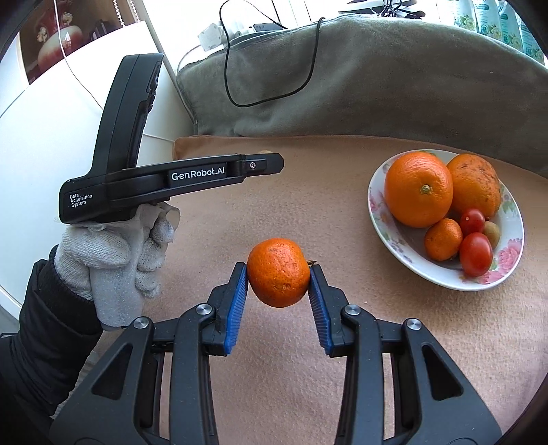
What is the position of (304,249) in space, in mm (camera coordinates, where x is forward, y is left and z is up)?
(203, -29, -31)

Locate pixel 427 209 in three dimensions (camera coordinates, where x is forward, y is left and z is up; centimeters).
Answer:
(12.5, -11.1, 0.5)

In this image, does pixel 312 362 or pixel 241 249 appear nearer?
pixel 312 362

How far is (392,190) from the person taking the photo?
14.8 centimetres

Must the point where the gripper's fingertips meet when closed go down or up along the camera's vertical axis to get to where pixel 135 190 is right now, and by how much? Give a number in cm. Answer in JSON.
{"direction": "up", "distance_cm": 5.1}

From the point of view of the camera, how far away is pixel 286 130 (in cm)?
33.0

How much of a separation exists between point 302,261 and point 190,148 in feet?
1.443

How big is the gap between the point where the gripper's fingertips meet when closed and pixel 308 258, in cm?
7.2

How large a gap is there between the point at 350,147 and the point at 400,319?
24.2 cm

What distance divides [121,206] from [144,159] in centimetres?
38.6

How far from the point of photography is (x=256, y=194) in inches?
11.19

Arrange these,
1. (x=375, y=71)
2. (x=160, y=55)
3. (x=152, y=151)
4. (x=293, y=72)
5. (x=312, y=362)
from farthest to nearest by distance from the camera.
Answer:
1. (x=152, y=151)
2. (x=293, y=72)
3. (x=375, y=71)
4. (x=312, y=362)
5. (x=160, y=55)

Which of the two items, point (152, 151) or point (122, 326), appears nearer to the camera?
point (122, 326)

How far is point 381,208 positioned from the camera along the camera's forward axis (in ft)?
0.580

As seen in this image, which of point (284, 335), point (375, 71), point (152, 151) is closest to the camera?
point (284, 335)

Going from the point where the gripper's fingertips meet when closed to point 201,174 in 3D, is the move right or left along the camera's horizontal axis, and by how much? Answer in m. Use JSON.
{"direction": "left", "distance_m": 0.043}

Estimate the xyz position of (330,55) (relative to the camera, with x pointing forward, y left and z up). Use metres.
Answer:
(0.212, -0.073, 0.212)

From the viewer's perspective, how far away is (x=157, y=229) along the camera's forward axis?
14.5cm

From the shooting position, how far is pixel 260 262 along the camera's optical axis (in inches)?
4.27

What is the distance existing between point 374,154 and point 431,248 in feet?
0.553

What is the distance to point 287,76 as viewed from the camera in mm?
264

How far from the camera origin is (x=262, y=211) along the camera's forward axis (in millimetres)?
259

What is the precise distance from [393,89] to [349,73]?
0.059 m

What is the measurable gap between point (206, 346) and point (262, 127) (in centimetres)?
35.9

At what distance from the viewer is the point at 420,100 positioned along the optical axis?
19.0 centimetres

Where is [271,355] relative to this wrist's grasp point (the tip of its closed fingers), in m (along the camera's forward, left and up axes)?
(0.008, 0.004, -0.071)

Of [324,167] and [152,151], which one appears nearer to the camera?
[324,167]
